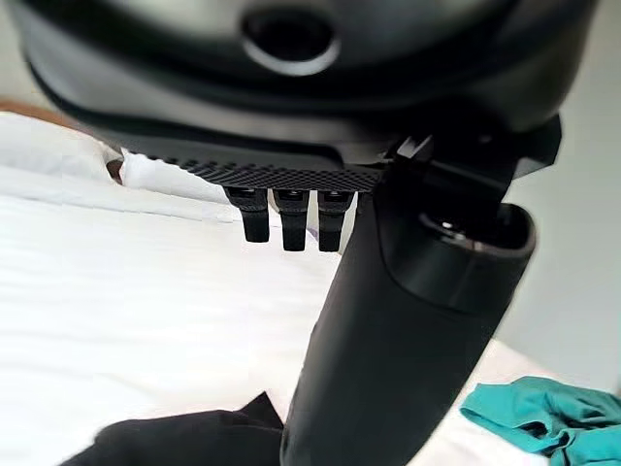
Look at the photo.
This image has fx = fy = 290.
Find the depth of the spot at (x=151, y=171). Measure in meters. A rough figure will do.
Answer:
About 1.22 m
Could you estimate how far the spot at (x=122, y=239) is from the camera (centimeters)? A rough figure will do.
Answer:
About 61 cm
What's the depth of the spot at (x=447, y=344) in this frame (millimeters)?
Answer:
About 61 mm
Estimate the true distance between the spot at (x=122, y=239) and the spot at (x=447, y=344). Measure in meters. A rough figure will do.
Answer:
About 0.71 m
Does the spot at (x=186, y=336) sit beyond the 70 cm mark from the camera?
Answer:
No
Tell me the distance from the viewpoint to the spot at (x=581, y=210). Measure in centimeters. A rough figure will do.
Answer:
About 92 cm
